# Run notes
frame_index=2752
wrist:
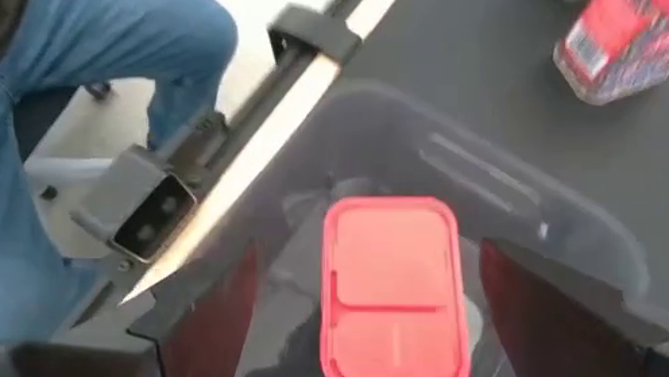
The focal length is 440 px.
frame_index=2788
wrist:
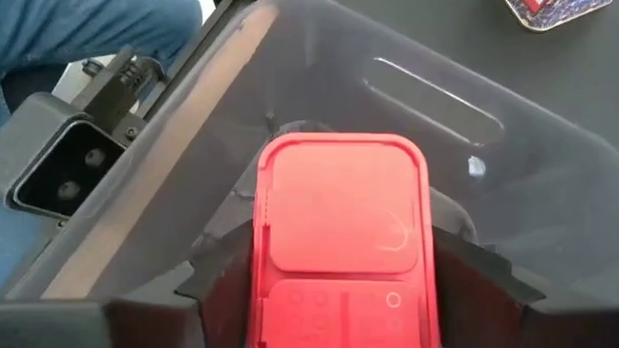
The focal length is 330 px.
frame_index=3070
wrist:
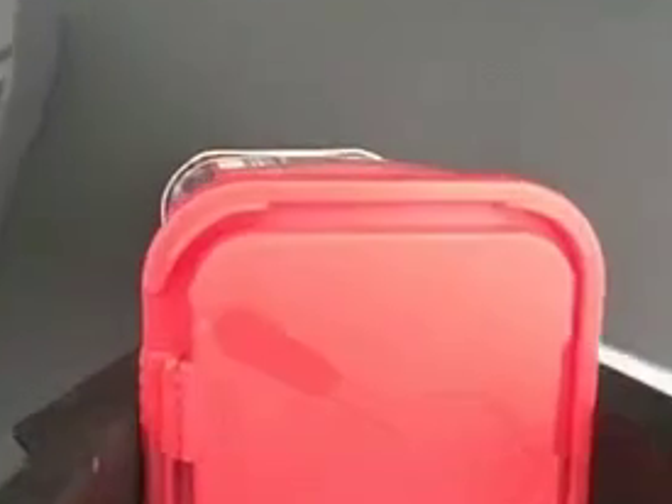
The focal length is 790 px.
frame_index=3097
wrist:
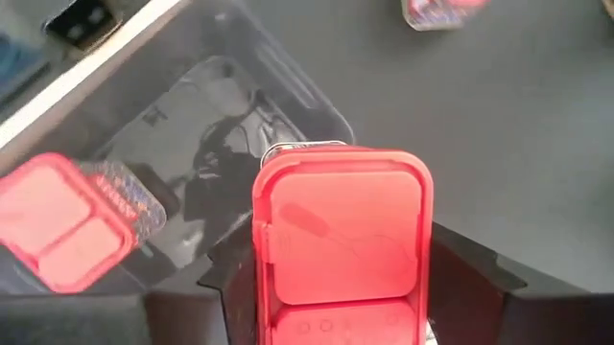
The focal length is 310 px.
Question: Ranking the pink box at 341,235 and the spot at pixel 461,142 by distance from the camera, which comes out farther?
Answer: spot at pixel 461,142

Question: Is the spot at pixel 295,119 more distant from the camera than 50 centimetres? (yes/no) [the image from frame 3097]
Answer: no

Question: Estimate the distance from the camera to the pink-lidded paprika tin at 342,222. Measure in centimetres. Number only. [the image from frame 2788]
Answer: 8.6

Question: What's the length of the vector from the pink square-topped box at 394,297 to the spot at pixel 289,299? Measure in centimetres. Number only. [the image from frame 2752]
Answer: 9.6

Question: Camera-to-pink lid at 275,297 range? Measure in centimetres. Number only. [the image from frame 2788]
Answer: 8.2

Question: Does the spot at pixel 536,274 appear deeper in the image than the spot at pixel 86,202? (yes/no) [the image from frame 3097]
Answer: no

